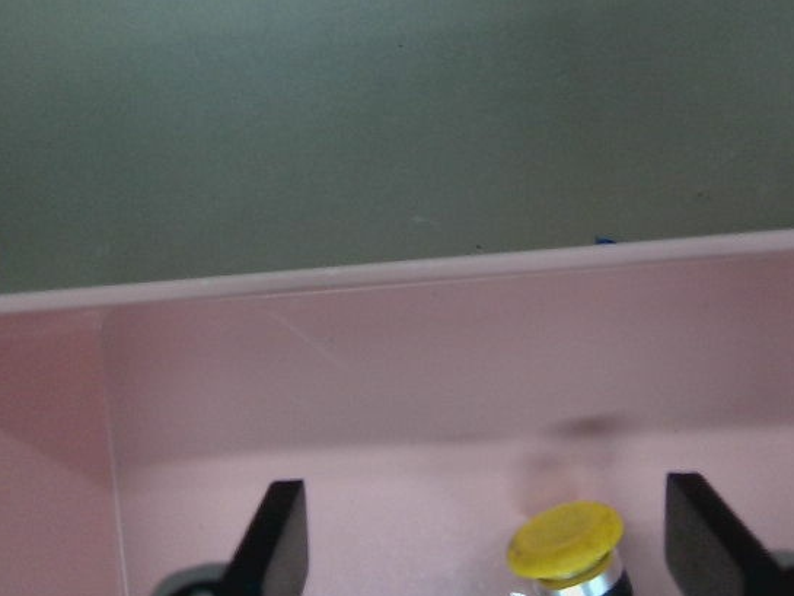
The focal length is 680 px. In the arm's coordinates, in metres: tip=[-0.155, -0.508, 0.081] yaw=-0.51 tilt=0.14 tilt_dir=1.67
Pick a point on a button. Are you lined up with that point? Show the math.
Button: pixel (563, 542)
Spot straight below the gripper: (487, 425)
Gap right in the picture ≈ 0.023 m
Gap up in the picture ≈ -0.031 m
Picture right, in the arm's axes = (cos(yaw), sin(yaw)) = (cos(-0.51), sin(-0.51)) = (0.873, -0.488)
Picture up, in the arm's axes = (-sin(yaw), cos(yaw)) = (0.488, 0.873)
Move = gap right · picture right + gap up · picture up = 0.023 · (0.873, -0.488) + (-0.031) · (0.488, 0.873) = (0.005, -0.038) m
New position = tip + move = (-0.155, -0.508) + (0.005, -0.038) = (-0.150, -0.546) m
Distance to move = √(0.005² + (-0.038)²) = 0.038 m
Lined up (within 0.02 m)? 0.038 ≥ 0.02, so no
